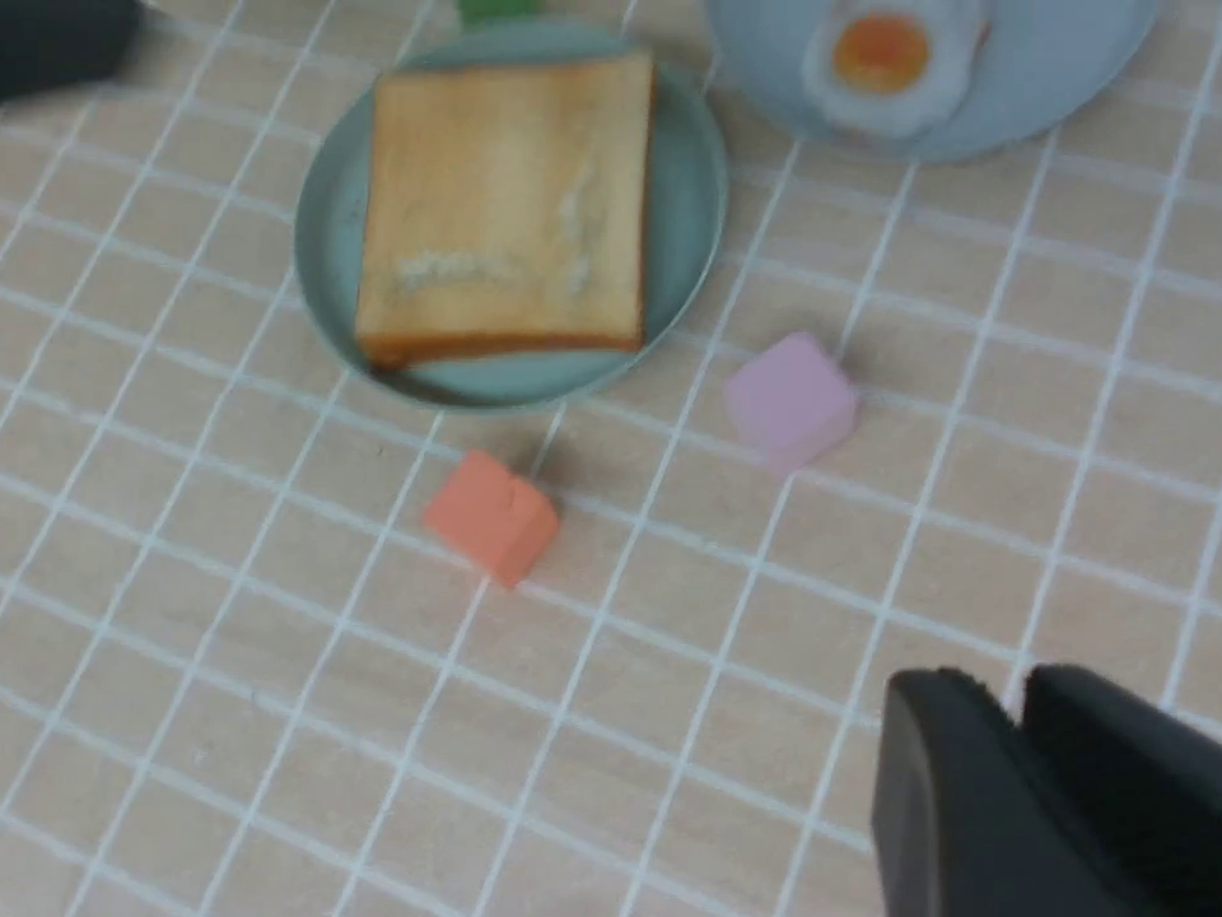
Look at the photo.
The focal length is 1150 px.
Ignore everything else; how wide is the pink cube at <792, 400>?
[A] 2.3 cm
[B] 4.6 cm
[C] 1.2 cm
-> B
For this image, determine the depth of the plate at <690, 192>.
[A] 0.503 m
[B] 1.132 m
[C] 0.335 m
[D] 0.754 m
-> A
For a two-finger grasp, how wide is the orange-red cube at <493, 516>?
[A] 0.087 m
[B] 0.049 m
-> B
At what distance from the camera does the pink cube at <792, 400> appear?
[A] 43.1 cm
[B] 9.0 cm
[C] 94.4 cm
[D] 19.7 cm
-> A
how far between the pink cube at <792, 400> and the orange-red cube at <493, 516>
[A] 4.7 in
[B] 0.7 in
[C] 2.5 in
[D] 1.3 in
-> A
